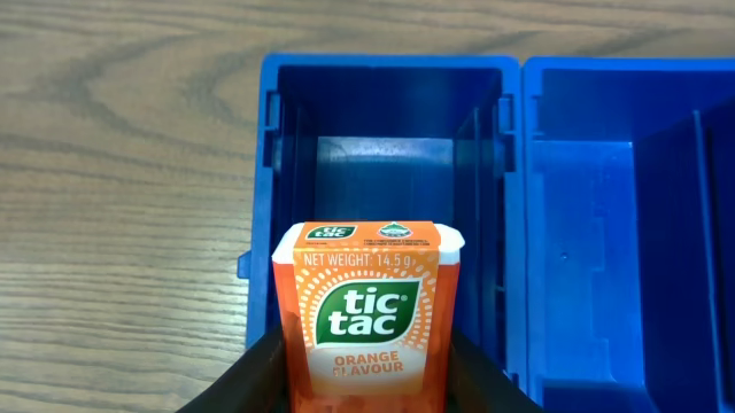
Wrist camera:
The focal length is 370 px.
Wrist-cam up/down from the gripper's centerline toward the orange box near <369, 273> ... up
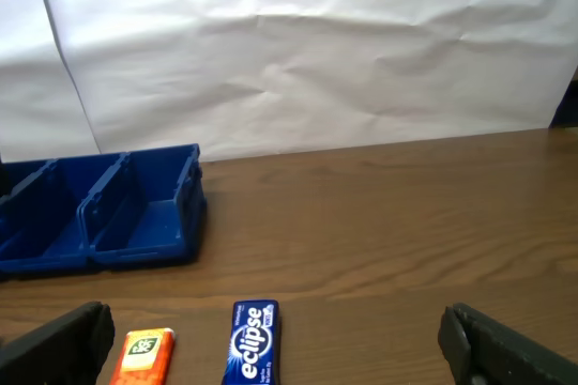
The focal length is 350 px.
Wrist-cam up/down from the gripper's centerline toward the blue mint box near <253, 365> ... down
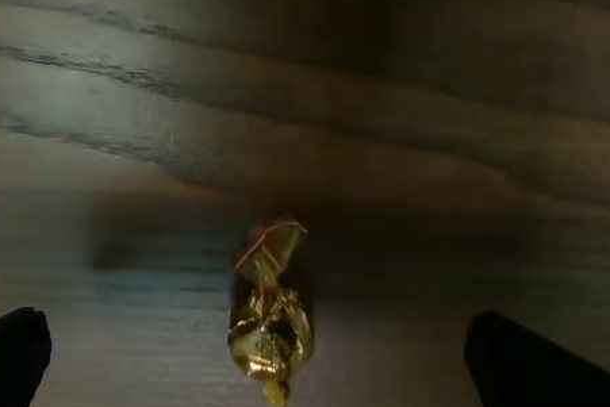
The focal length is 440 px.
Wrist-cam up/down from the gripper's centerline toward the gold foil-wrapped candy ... down
